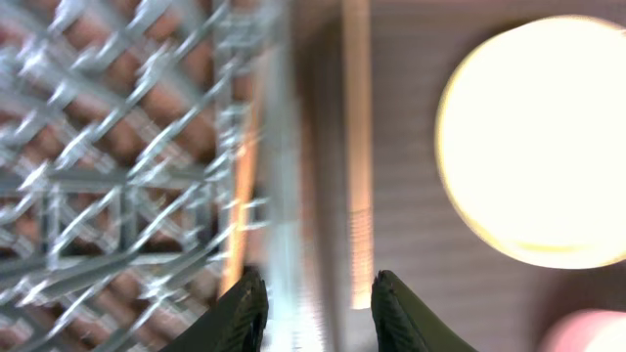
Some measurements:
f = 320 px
**What's the spacing between the jaw tips and the chopstick @ column 356, row 147 in mm?**
159 millimeters

